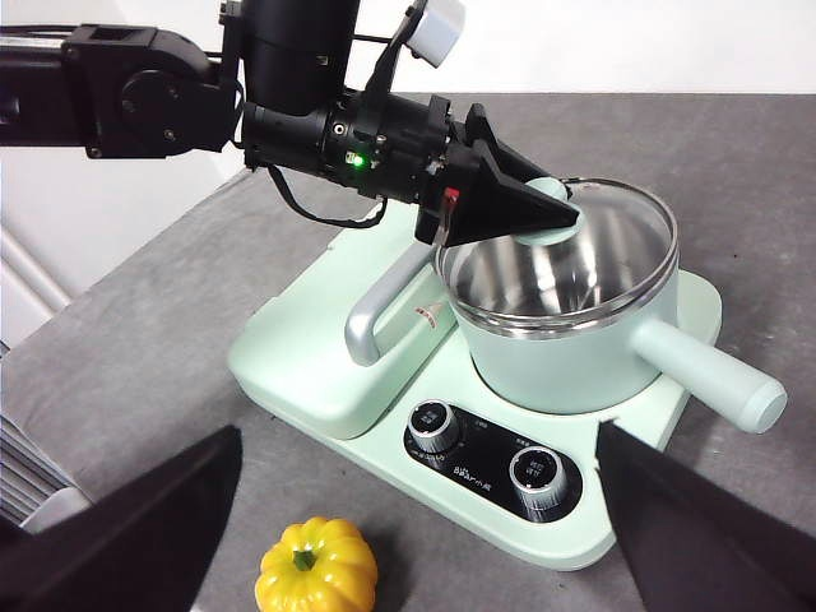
Swinging the camera to the left, is the lid at <531, 302> lost from view later or earlier than the middle of the current shot?
1: earlier
2: later
-> 1
With the camera looking straight north, which compass direction, east or west, leads from the yellow pumpkin at <321, 566> toward the lid at <531, 302>?
1: west
2: east
-> 2
If the image were flipped so that up becomes down, which side of the black control strip at <477, 462> would the yellow pumpkin at <321, 566> be on, left or right?
1: right
2: left
-> 2
If the steel pot at <548, 349> were slid straight up to the top edge of the photo, would it still be in the right half?
1: yes
2: no
-> 1
Sliding a ruler held flat across the picture from its bottom edge upward, which of the yellow pumpkin at <321, 566> or the black control strip at <477, 462> does the ruler reach first?
1: the black control strip
2: the yellow pumpkin
-> 2
